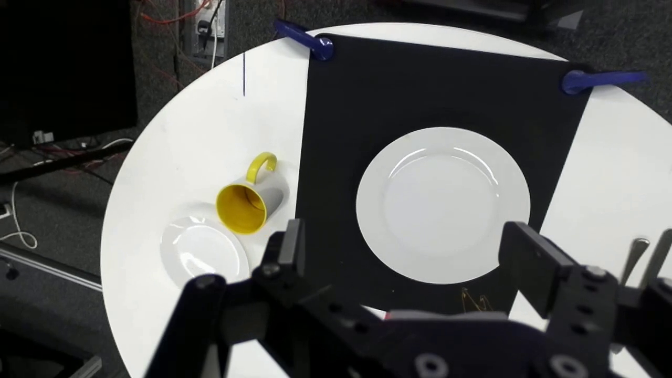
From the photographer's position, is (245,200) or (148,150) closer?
(245,200)

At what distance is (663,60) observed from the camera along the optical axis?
1013 mm

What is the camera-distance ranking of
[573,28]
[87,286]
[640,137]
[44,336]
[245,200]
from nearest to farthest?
1. [640,137]
2. [245,200]
3. [573,28]
4. [87,286]
5. [44,336]

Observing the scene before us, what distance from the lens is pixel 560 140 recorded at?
0.478 meters

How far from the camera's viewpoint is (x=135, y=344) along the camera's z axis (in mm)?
842

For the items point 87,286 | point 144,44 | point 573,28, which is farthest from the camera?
point 87,286

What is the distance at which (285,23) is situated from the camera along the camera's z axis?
0.506 meters

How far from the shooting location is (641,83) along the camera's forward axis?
3.416 ft

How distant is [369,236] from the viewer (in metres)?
0.565

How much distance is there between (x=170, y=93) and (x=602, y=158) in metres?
1.440

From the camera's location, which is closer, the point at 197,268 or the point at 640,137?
the point at 640,137

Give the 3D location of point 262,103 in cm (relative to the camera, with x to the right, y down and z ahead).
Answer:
(-10.9, -13.5, 57.2)

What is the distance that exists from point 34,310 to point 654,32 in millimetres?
3088

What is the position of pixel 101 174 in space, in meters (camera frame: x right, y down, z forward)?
(-1.071, -0.065, 1.680)

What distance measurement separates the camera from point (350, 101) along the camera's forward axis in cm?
53.3

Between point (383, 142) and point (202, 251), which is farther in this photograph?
point (202, 251)

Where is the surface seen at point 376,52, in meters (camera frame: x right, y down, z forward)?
(0.064, -0.190, 0.503)

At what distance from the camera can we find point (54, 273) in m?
1.950

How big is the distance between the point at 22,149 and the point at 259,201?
1014mm

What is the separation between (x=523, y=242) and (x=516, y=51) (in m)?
0.411

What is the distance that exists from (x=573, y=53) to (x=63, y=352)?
9.616 feet

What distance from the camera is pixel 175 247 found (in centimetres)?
70.6

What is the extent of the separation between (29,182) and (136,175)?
5.340 ft
